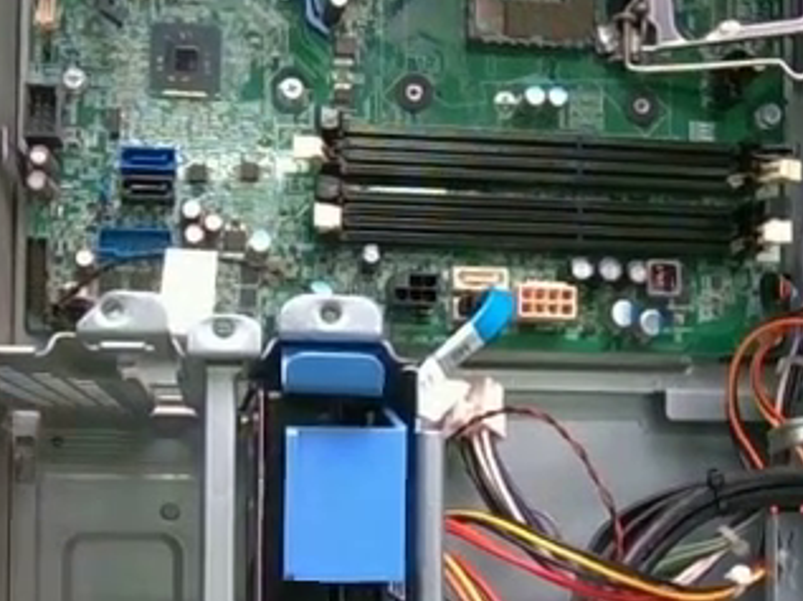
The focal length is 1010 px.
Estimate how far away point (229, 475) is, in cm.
17.1
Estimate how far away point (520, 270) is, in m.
0.312
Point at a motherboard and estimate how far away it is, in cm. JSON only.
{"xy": [322, 64], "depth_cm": 31.0}
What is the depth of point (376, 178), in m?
0.305
